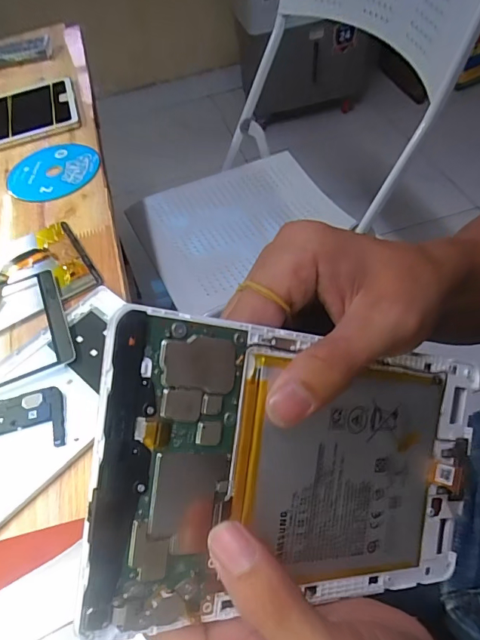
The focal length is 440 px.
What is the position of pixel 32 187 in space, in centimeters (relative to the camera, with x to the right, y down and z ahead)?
(-24.8, -15.4, 52.2)

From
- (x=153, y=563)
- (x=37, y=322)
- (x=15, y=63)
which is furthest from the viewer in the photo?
(x=15, y=63)

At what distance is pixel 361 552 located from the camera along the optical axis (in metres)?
0.203

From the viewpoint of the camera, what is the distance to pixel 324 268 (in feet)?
0.610

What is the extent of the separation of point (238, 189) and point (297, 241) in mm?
807

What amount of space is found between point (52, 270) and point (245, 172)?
25.21 inches

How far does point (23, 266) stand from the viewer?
0.432m

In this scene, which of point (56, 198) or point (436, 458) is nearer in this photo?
point (436, 458)

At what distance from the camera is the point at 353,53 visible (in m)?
1.560

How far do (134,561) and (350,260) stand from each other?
0.145m

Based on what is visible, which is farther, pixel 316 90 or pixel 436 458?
pixel 316 90

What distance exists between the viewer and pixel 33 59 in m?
0.712

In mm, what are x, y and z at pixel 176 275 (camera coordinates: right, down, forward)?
(-118, -76, 792)

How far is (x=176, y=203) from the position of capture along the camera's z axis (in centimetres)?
92.5

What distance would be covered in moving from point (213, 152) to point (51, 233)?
4.323 feet

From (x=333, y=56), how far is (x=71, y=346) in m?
1.508

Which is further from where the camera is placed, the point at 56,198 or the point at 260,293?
the point at 56,198

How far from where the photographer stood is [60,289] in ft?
1.338

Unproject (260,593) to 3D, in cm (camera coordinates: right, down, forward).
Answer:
(0.6, 9.1, 13.7)

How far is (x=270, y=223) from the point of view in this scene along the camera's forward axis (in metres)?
0.912

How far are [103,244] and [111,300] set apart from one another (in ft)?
0.272

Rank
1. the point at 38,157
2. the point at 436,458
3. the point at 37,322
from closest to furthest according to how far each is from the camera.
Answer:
the point at 436,458 < the point at 37,322 < the point at 38,157

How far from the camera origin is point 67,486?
29.0 cm
